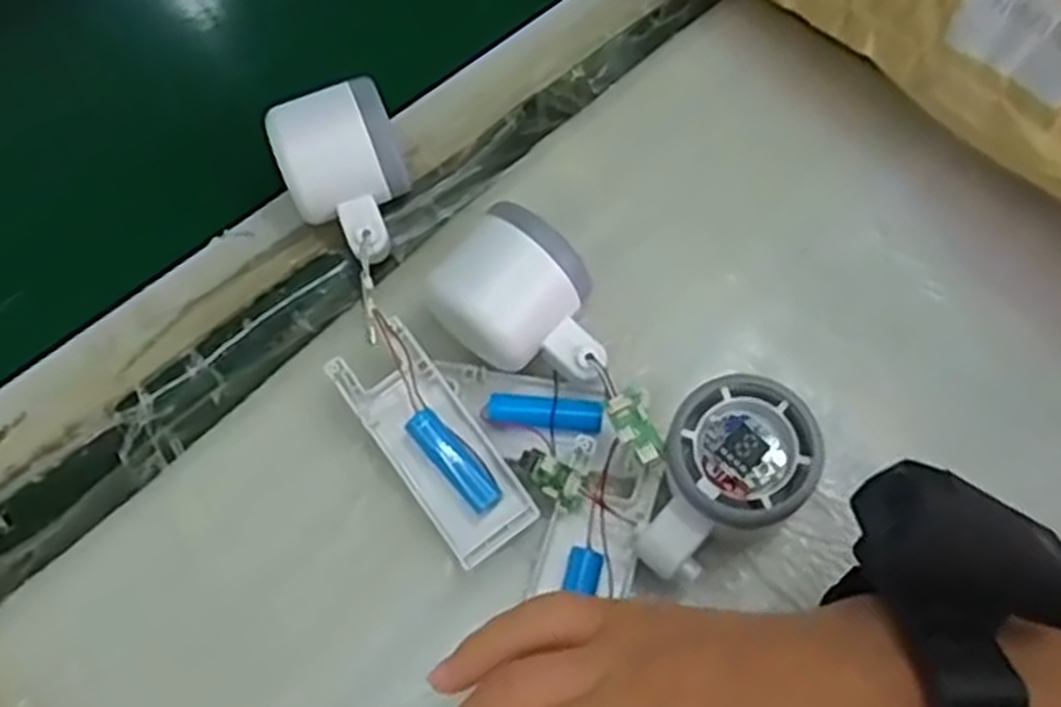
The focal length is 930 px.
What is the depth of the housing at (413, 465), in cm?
39.9
